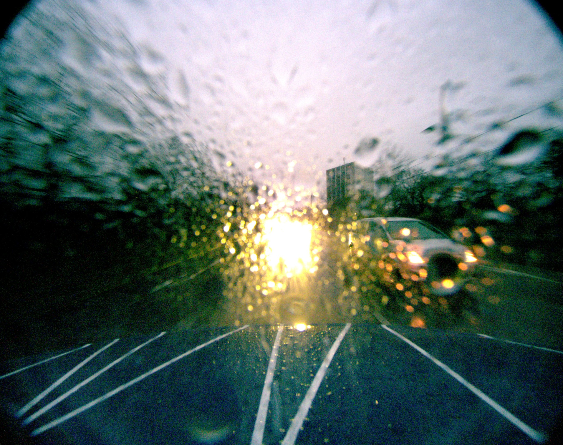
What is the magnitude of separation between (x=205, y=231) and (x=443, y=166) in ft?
66.6

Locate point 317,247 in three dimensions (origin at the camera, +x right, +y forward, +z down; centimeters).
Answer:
(234, 1316, 151)

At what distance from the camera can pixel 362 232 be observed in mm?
6574

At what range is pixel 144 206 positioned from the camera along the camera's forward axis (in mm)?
15262

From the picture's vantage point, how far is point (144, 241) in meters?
12.4

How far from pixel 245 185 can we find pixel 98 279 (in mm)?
25349

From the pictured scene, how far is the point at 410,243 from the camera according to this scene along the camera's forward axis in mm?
5522

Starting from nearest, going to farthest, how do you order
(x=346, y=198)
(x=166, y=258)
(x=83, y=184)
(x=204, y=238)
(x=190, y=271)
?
1. (x=190, y=271)
2. (x=166, y=258)
3. (x=83, y=184)
4. (x=204, y=238)
5. (x=346, y=198)

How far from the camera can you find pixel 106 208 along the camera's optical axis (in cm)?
1173

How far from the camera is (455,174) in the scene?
108ft

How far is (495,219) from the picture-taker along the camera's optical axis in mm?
30551

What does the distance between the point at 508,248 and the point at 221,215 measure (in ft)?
92.5

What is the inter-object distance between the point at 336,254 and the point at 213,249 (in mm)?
7575

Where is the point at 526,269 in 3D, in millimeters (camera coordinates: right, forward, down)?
(7469, 6065, 1382)

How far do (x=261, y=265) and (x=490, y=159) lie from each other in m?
38.4

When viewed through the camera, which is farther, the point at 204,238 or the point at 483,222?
the point at 483,222

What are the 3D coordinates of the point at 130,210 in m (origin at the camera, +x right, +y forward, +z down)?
(-9.54, 12.43, -0.92)

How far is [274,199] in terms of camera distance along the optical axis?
61.8m

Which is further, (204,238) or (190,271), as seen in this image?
(204,238)

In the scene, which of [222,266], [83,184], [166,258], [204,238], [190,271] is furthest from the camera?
[204,238]

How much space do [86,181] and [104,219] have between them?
311 centimetres

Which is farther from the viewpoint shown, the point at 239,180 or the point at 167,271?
the point at 239,180

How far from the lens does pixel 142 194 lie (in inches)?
591
